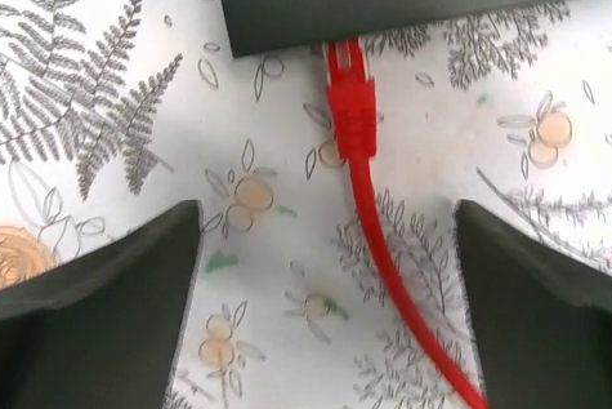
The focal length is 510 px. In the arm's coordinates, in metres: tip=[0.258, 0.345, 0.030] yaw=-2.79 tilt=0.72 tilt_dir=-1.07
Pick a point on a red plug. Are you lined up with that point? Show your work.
Red plug: pixel (352, 102)
Going straight down, the gripper lands at: (334, 202)
Offset right in the image ≈ 0.008 m
Offset up in the image ≈ 0.032 m
Image right, in the arm's axes = (cos(yaw), sin(yaw)) = (cos(-2.79), sin(-2.79)) = (-0.939, -0.344)
Image up, in the arm's axes = (-sin(yaw), cos(yaw)) = (0.344, -0.939)
Move = offset right · image right + offset up · image up = 0.008 · (-0.939, -0.344) + 0.032 · (0.344, -0.939) = (0.003, -0.033) m
New position = tip + move = (0.258, 0.345) + (0.003, -0.033) = (0.261, 0.312) m
Length of the move = √(0.003² + (-0.033)²) = 0.033 m
Lined up (within 0.02 m)? 0.033 ≥ 0.02, so no
